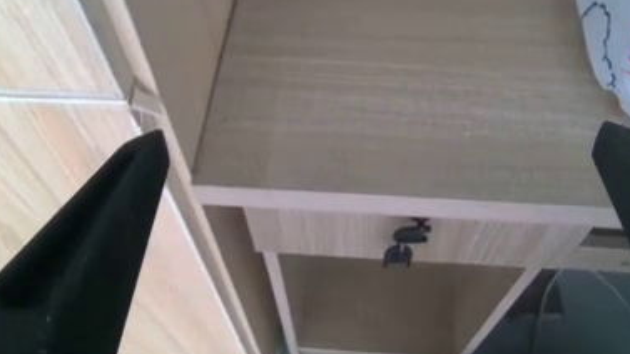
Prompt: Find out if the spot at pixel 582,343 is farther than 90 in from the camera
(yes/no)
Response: no

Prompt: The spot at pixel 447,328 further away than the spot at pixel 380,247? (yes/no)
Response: yes

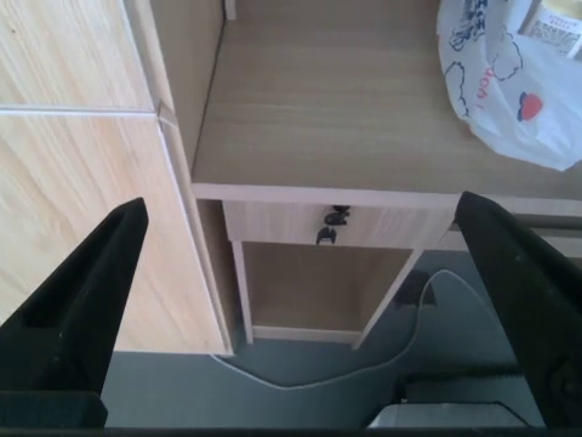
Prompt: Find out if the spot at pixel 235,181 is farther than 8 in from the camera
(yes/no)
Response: yes

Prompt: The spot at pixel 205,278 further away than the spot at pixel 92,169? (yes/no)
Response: yes

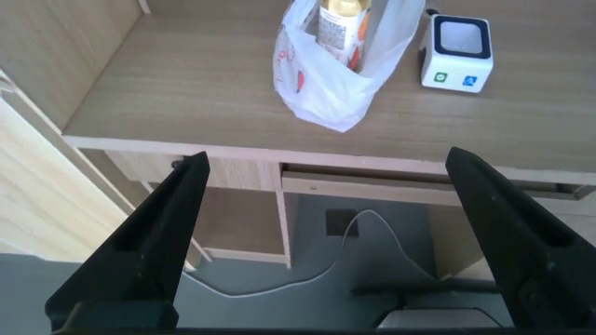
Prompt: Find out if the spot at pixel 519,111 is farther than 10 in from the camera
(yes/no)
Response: yes

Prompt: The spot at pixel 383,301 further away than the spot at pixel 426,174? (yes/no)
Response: yes

